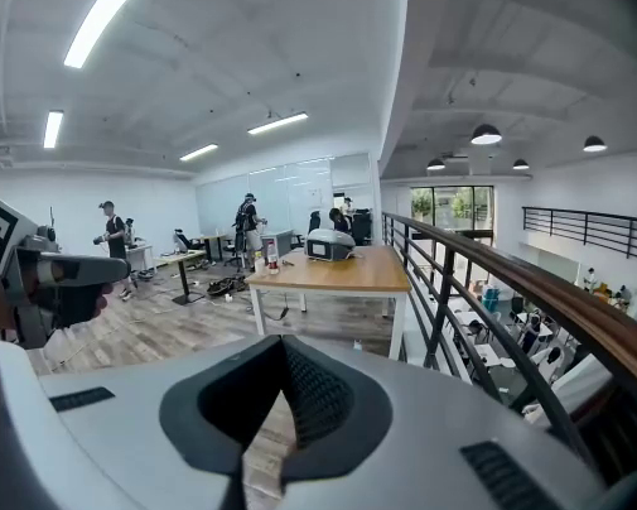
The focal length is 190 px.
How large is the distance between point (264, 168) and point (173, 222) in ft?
10.465

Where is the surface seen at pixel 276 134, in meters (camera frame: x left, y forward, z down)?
(0.961, 4.173, -3.030)

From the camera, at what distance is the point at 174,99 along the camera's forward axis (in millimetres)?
2370

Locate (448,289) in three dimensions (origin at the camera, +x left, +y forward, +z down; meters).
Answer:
(-0.746, 1.021, 0.202)

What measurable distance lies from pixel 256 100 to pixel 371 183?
3.118 m

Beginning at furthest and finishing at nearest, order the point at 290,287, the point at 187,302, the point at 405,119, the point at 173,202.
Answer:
the point at 173,202 → the point at 187,302 → the point at 405,119 → the point at 290,287

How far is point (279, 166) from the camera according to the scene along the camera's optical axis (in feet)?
14.445

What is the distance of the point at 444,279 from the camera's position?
1.041m

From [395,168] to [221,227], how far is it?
237.49 inches

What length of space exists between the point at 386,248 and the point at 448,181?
20.342ft

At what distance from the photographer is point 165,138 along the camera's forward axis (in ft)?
11.953

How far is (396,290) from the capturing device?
0.981 meters

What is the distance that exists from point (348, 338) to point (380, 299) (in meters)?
0.872

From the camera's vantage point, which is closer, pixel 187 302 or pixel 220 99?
pixel 187 302

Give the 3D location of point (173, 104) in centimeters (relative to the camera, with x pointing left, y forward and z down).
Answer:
(283.8, 249.4, -309.9)

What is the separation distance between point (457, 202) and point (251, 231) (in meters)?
6.942

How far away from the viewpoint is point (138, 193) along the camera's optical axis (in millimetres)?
3467

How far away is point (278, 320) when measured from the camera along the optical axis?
6.819 feet

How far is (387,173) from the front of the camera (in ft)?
20.439

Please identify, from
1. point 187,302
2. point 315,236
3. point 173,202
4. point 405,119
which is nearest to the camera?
point 315,236

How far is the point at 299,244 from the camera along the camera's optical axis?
422.5 centimetres

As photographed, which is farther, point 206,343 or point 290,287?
point 206,343

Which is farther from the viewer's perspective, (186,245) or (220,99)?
(186,245)
